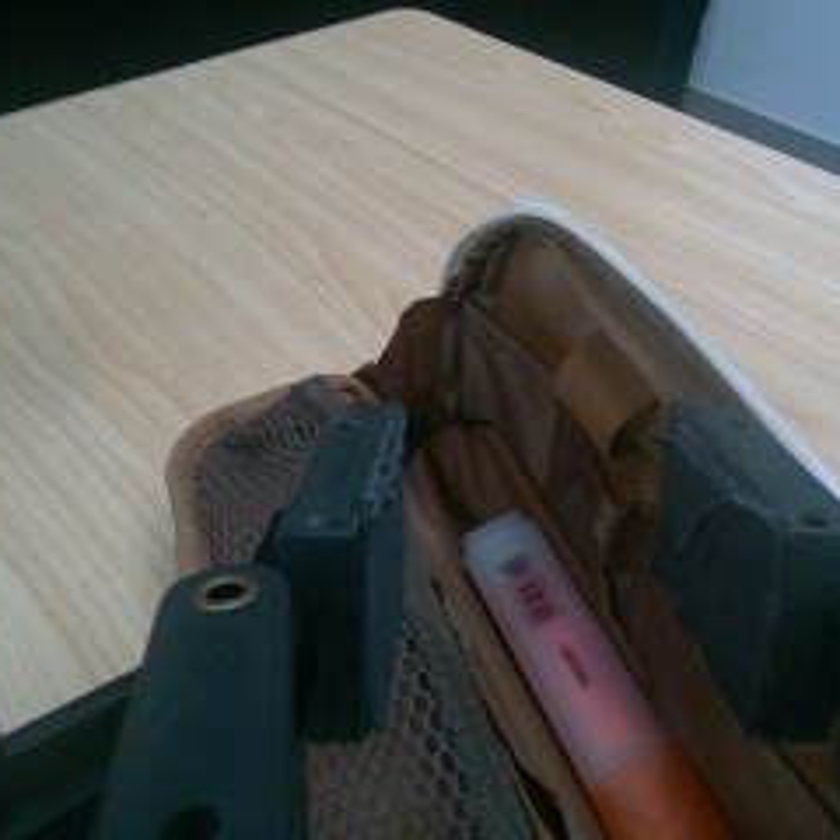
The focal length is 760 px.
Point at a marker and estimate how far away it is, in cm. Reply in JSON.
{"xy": [589, 673], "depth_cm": 19.8}
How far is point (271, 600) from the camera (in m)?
0.067
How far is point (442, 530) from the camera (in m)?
0.243
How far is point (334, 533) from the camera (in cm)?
7.3
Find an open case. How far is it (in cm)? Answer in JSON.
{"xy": [554, 358], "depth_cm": 19.4}
